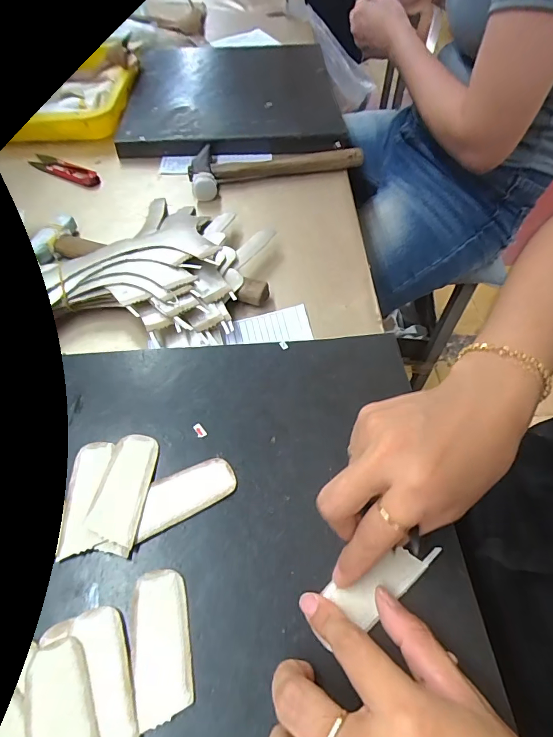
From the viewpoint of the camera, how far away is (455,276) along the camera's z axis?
69.5 cm

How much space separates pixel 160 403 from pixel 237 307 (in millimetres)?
127

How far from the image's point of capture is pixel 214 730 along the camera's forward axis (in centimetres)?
20.6

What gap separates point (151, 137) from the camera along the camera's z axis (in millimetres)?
523

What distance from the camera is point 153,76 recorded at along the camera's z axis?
2.069 feet

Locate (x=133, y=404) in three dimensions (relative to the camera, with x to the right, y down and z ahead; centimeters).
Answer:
(-10.8, 2.7, 31.1)

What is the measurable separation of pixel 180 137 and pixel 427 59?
35.8 centimetres

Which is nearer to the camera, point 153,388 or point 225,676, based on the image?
point 225,676

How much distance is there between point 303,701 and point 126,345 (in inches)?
11.60

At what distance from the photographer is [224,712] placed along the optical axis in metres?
0.209

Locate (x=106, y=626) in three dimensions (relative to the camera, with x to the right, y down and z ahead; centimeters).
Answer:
(-9.4, 14.3, 22.8)

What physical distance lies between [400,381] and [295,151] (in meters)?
0.372

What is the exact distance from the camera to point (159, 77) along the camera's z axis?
62.6 centimetres

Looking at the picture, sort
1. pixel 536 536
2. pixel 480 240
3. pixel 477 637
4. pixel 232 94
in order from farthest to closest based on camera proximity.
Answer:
pixel 480 240
pixel 232 94
pixel 536 536
pixel 477 637

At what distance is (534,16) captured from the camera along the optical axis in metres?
0.418

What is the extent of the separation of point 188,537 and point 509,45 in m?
0.557

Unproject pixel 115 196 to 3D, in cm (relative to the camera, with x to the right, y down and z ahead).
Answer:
(-19.2, -20.5, 49.2)

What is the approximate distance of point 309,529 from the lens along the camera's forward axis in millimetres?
261

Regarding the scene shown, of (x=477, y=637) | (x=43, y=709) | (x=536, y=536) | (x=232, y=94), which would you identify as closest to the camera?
(x=43, y=709)

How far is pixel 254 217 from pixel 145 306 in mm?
187

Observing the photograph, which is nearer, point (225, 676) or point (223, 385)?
point (225, 676)

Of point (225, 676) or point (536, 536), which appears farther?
point (536, 536)

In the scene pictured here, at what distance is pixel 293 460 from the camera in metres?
0.285
